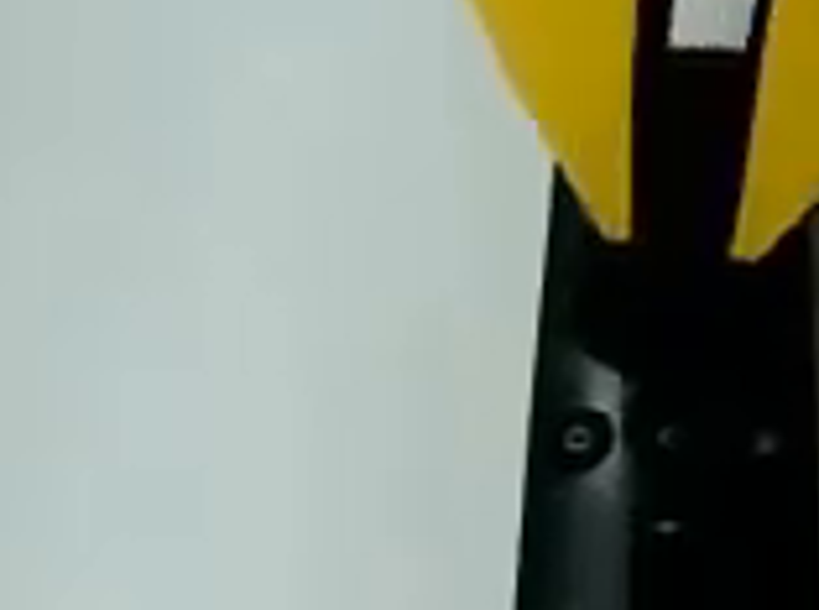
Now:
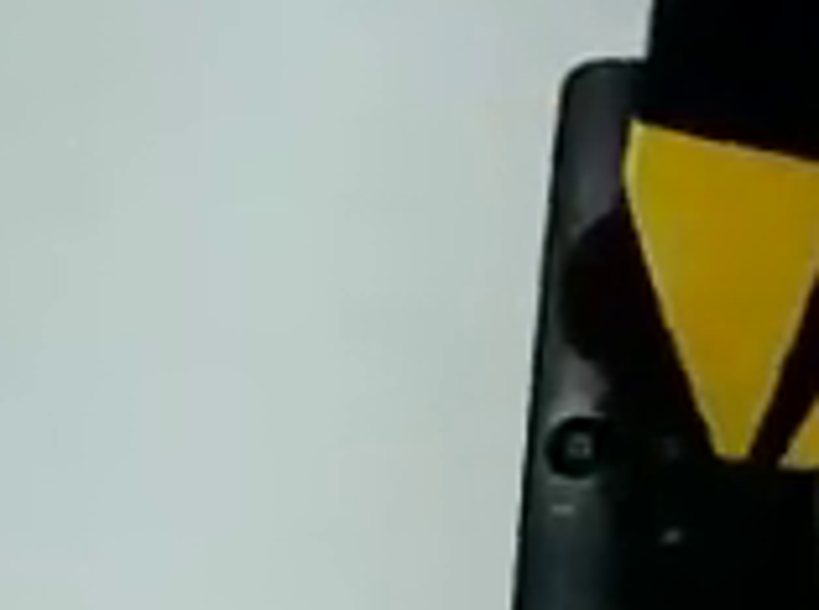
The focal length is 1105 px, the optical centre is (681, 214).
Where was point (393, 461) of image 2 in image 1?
[383, 460]
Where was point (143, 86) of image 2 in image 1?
[116, 81]
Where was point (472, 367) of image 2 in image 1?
[459, 362]
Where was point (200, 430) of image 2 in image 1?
[185, 432]
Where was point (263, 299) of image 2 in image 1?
[245, 297]
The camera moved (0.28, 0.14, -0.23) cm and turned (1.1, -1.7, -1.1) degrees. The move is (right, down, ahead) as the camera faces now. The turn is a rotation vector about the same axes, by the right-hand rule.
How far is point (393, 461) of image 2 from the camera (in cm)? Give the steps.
In image 1: (383, 460)
Lens distortion: too large to triangulate
Depth ≈ 14.7 cm
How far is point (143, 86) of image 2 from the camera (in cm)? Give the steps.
In image 1: (116, 81)
Lens distortion: too large to triangulate
Depth ≈ 18.8 cm
